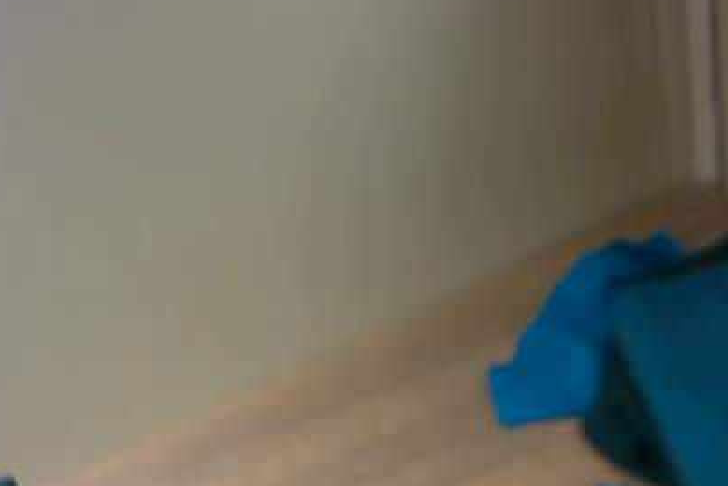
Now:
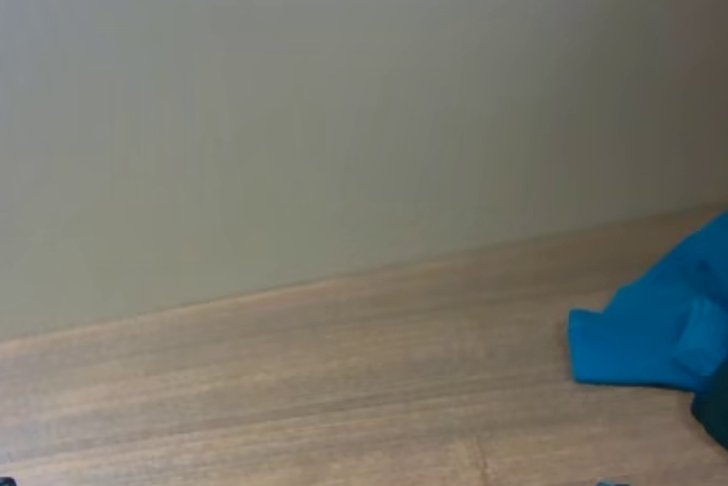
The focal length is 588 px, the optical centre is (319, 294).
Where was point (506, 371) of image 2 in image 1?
[452, 428]
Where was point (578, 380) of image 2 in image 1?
[503, 425]
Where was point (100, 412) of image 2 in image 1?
out of view
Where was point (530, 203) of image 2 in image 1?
[439, 269]
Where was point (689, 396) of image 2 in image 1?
[580, 422]
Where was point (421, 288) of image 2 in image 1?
[372, 362]
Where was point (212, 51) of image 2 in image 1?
[158, 226]
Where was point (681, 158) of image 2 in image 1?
[544, 206]
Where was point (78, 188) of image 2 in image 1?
[72, 357]
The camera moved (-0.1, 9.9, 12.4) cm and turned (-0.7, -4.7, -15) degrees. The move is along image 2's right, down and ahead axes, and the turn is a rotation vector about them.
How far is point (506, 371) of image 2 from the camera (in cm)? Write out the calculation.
Match in image 1: (452, 428)
Lens distortion: small
Corrected for the turn = (452, 428) rotated by (0.7, 4.7, 15) degrees = (463, 460)
Parallax in y = 460 - 371 = 89 px
Pixels from centre = 460 - 294 = 166 px
Depth = (focal length × move down - pixels from centre × move ahead) / parallax = (588 × 9.9 - 166 × 12.4) / 89 = (5821.2 - 2058.4) / 89 = 3762.8 / 89 = 42.3 cm
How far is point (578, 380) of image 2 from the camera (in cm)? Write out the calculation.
Match in image 1: (503, 425)
Lens distortion: small
Corrected for the turn = (503, 425) rotated by (0.7, 4.7, 15) degrees = (515, 471)
Parallax in y = 471 - 380 = 91 px
Pixels from centre = 471 - 294 = 177 px
Depth = (focal length × move down - pixels from centre × move ahead) / parallax = (588 × 9.9 - 177 × 12.4) / 91 = (5821.2 - 2194.8) / 91 = 3626.4 / 91 = 39.9 cm
